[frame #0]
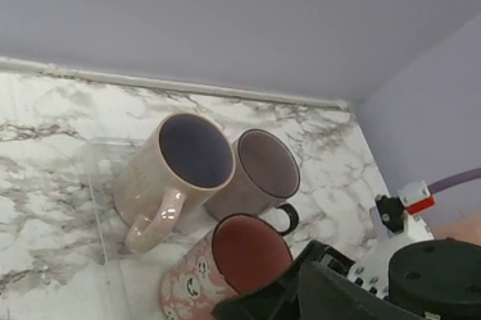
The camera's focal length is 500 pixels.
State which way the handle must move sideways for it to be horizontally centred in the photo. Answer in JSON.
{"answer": "right"}
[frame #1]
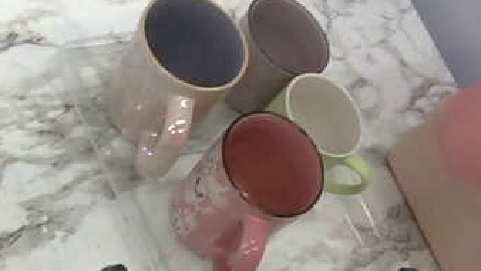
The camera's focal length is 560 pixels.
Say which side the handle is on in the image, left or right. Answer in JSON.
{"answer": "left"}
